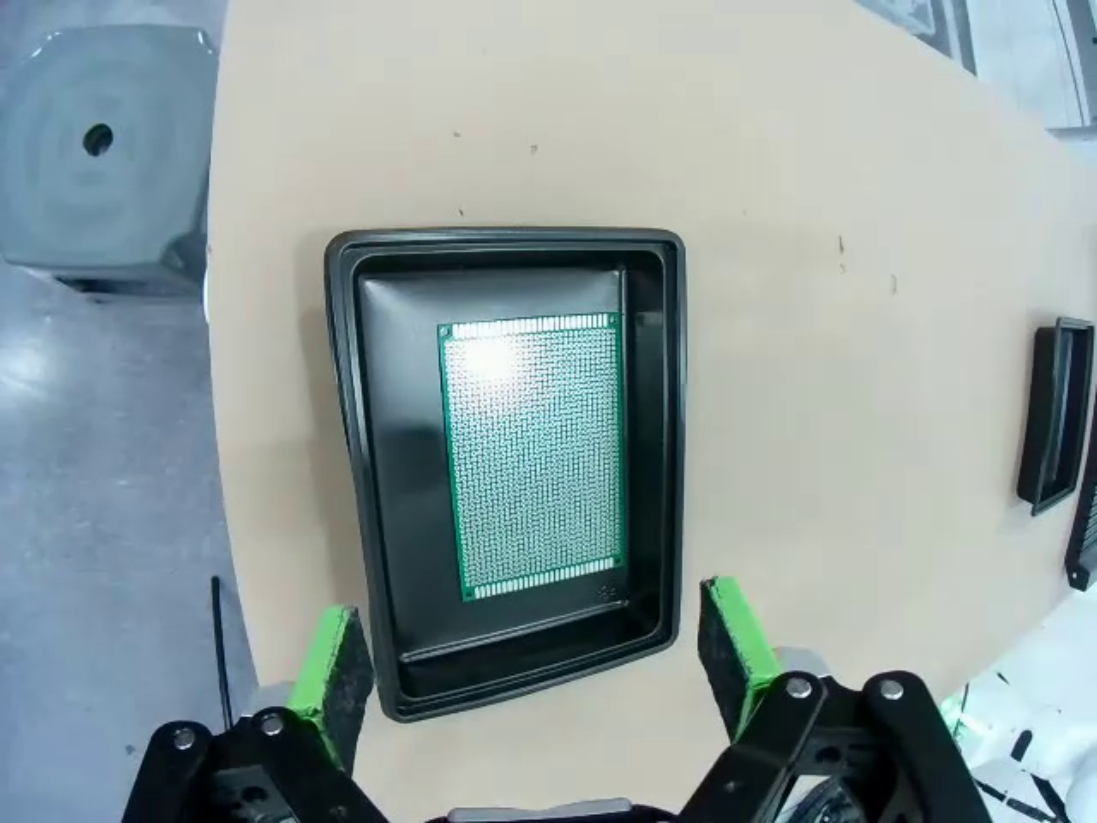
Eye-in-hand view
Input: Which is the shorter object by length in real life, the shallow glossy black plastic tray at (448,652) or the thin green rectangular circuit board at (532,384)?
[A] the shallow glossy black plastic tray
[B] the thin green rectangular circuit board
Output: [B]
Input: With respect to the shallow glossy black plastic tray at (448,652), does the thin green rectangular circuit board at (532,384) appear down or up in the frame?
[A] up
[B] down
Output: [A]
